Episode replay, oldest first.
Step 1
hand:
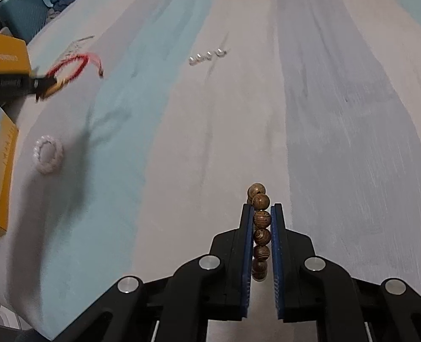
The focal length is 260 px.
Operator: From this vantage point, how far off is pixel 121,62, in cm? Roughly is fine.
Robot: Around 44 cm
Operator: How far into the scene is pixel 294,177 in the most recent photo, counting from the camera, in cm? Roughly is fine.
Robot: Around 23 cm
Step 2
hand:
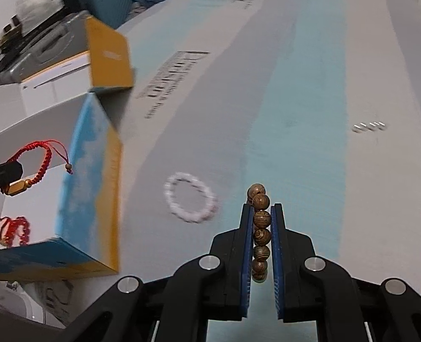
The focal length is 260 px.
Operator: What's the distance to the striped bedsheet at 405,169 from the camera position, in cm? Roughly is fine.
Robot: Around 28 cm
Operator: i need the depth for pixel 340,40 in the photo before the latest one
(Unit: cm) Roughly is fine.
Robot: Around 33 cm
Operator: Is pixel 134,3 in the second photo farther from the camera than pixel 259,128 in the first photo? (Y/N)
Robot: Y
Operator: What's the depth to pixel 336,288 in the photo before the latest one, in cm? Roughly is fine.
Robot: Around 6 cm
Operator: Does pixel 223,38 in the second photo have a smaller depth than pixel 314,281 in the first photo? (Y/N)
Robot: N
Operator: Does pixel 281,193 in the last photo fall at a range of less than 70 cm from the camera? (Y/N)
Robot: Y
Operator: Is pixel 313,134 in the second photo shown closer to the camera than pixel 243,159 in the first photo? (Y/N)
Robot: N
